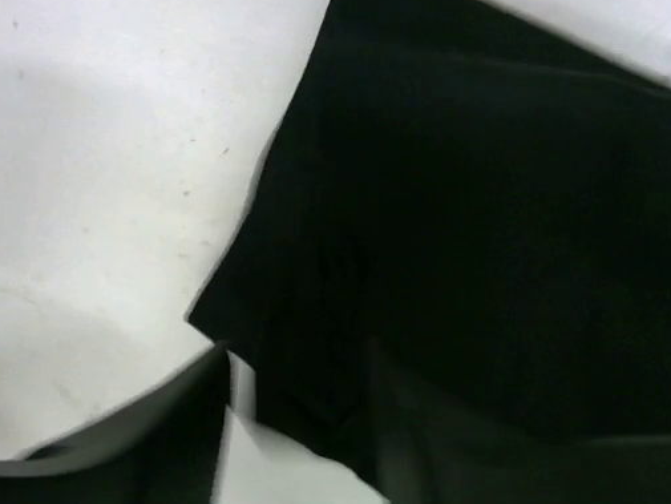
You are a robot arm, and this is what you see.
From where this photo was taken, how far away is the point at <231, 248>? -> 23.1 centimetres
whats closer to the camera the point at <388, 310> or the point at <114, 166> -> the point at <388, 310>
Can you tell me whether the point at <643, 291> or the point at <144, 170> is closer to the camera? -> the point at <643, 291>
